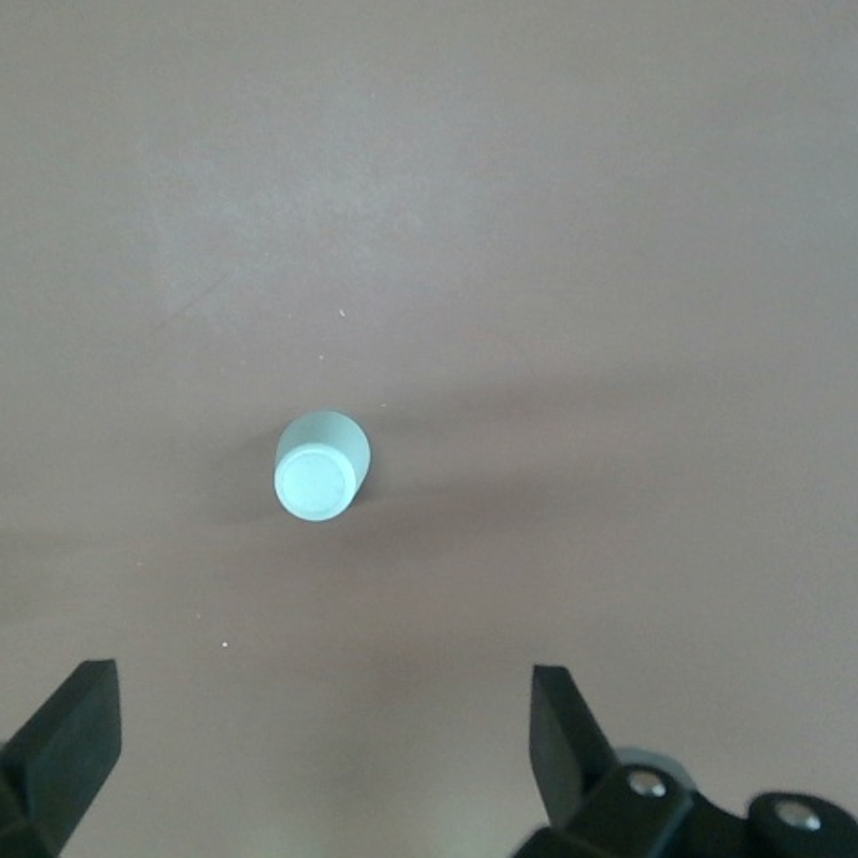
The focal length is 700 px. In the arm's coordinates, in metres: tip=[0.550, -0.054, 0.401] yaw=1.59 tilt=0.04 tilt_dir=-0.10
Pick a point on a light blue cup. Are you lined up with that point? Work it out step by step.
Light blue cup: at (324, 447)
Where the gripper would land: (362, 421)
Error right in the image ~ -0.025 m
Error up in the image ~ -0.006 m
Image right, in the arm's axes = (cos(yaw), sin(yaw)) = (cos(1.59), sin(1.59)) = (-0.019, 1.000)
Image up, in the arm's axes = (-sin(yaw), cos(yaw)) = (-1.000, -0.019)
Move = error right * image right + error up * image up = -0.025 * (-0.019, 1.000) + (-0.006) * (-1.000, -0.019) = (0.006, -0.025) m
Target = tip + move = (0.550, -0.054) + (0.006, -0.025) = (0.556, -0.079) m
Distance to move = sqrt(0.006**2 + (-0.025)**2) = 0.026 m
Lined up (within 0.02 m)? 0.026 >= 0.02, so no
